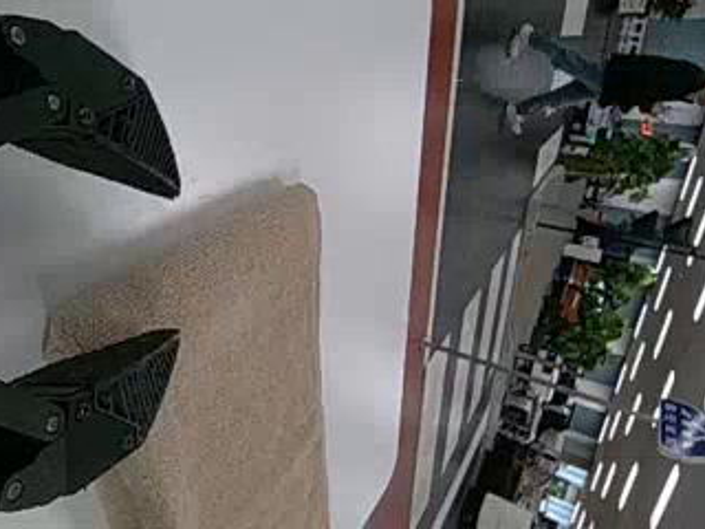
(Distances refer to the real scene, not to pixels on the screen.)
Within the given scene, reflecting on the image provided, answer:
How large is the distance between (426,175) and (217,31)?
2862mm

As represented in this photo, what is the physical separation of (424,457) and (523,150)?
3.480m

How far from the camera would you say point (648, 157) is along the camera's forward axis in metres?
8.245

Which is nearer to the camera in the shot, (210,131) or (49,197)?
(49,197)

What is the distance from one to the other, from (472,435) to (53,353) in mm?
7359

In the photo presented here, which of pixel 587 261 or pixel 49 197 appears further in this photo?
pixel 587 261

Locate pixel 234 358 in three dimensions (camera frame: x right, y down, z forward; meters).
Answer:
(-0.069, 0.055, 0.280)

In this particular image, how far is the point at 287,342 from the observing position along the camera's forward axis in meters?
0.323

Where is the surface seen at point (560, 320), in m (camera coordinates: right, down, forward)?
(4.721, 1.275, 10.843)

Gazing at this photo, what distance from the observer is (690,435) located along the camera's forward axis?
2.736 m

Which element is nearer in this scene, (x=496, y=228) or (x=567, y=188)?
(x=496, y=228)

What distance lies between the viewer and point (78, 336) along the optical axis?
7.61 inches

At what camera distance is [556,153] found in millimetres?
7742

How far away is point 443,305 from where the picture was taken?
157.69 inches

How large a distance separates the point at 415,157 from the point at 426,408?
403.6 centimetres

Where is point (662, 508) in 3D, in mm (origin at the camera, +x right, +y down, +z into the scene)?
(4455, 3509, 6854)

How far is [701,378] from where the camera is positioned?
22.485ft

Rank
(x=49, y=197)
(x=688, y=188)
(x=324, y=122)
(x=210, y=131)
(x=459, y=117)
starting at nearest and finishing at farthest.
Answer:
(x=49, y=197) → (x=210, y=131) → (x=324, y=122) → (x=459, y=117) → (x=688, y=188)

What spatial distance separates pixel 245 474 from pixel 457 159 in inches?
131.93

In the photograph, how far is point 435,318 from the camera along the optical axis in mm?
3883

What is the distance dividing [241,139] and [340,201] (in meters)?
0.123

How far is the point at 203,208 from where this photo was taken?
9.94 inches

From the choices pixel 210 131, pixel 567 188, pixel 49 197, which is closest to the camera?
pixel 49 197
